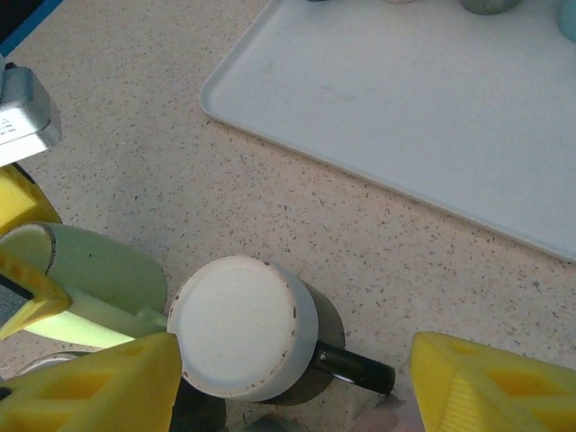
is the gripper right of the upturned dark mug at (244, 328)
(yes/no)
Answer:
Yes
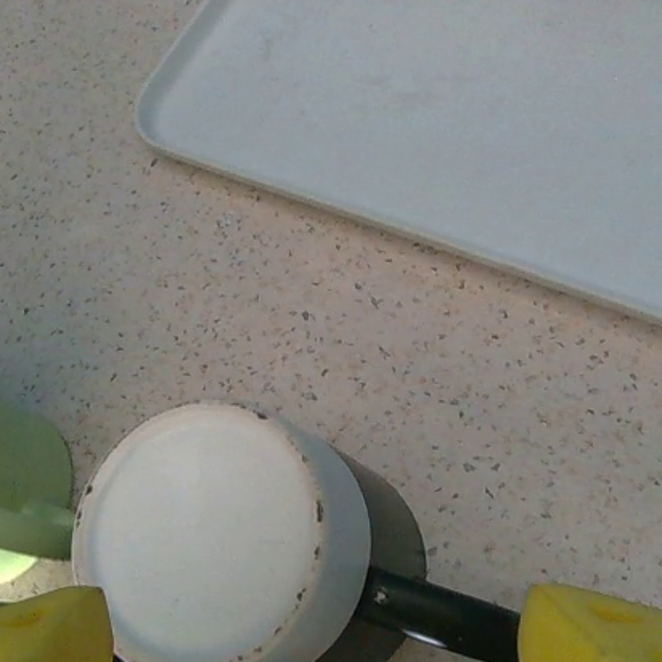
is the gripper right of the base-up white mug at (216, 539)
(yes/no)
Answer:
Yes
